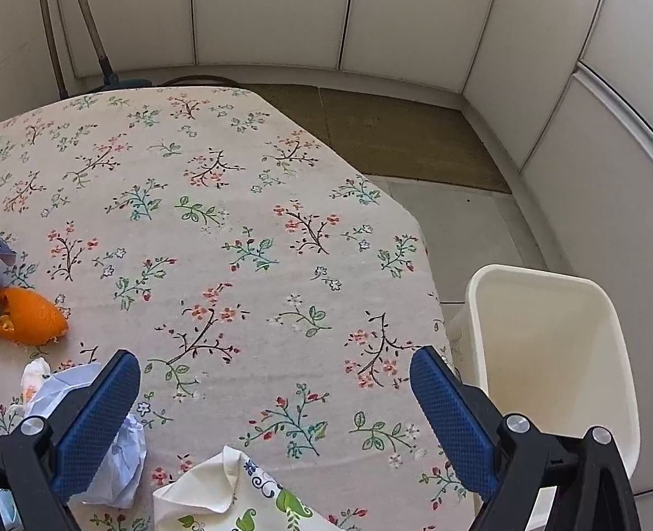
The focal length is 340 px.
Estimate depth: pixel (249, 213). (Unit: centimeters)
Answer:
27.5cm
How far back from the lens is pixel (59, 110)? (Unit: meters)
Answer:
0.306m
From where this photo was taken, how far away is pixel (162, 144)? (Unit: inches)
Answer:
11.8in
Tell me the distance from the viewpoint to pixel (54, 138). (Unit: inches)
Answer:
11.1in
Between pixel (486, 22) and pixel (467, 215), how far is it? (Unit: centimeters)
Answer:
59.3cm
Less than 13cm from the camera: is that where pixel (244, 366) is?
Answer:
no
